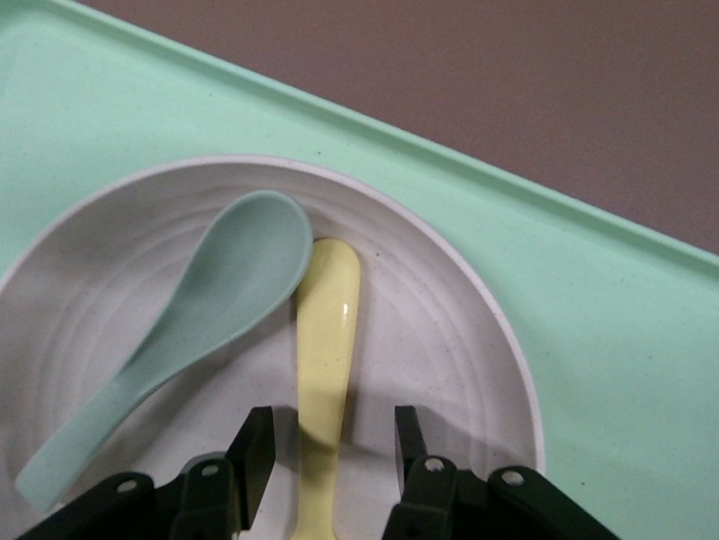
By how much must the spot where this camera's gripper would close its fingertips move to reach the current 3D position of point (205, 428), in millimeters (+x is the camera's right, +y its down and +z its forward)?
(-50, 1, 4)

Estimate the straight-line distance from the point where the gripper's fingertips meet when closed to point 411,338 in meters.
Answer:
0.046

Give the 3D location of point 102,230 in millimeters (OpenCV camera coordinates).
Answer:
(-93, -15, 154)

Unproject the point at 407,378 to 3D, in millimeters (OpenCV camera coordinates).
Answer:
(17, 40, 163)

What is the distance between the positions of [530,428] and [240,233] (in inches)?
4.54

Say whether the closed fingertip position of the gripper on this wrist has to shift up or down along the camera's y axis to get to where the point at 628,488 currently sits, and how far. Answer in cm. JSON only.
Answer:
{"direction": "down", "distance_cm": 2.1}

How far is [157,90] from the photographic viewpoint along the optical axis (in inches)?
6.80

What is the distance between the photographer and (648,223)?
0.162m

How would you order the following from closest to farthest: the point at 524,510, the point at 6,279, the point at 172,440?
the point at 524,510 → the point at 6,279 → the point at 172,440

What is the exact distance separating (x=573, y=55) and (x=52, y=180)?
0.696ft

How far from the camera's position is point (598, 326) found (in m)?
0.161

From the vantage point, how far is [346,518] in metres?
0.165

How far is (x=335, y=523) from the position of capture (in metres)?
0.165

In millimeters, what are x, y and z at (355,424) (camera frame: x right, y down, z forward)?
(-3, 58, 164)

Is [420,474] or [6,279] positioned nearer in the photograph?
[420,474]

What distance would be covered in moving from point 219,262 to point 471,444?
112mm

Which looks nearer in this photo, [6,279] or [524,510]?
[524,510]

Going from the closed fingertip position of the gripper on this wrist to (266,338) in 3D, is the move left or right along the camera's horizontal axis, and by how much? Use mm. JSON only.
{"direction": "left", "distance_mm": 26}

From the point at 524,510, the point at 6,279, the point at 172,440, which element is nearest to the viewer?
the point at 524,510

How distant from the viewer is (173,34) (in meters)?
0.174

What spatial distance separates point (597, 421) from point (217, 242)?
6.05 inches

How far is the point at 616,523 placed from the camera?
16.1 cm

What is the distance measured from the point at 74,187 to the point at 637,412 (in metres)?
0.236

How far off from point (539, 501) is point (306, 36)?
17.4 cm

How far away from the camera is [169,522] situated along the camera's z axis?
0.103 meters

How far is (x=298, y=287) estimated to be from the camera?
157mm
